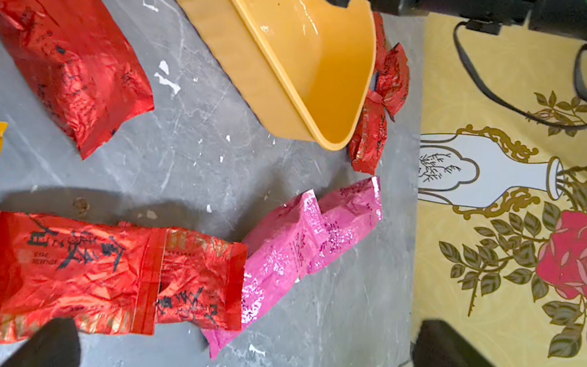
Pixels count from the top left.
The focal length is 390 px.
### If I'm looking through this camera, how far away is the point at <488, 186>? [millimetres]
Approx. 772 mm

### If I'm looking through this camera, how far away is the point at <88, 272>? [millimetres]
Approx. 195 mm

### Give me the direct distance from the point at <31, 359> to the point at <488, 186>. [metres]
Approx. 0.797 m

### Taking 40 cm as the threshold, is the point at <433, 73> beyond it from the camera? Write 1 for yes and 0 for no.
1

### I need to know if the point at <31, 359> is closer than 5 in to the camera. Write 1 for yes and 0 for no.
1

